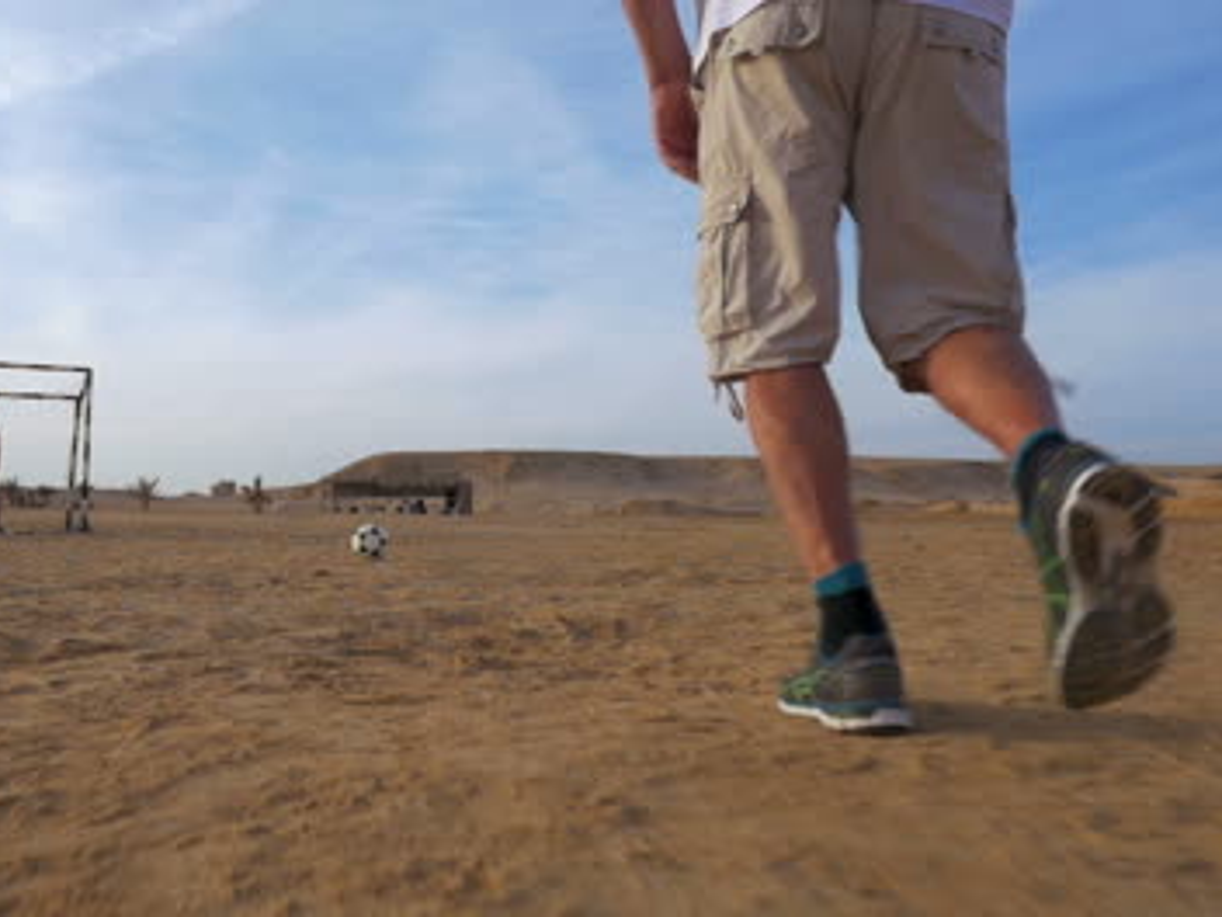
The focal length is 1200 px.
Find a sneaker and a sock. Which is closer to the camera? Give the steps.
Sneaker: at (1098, 574), depth: about 130.2 cm
Sock: at (845, 609), depth: about 158.7 cm
Compare the depths: 130.2 < 158.7
Closer to the camera: sneaker
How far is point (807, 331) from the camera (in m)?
1.638
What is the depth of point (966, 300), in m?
1.592
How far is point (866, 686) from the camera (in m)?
1.536
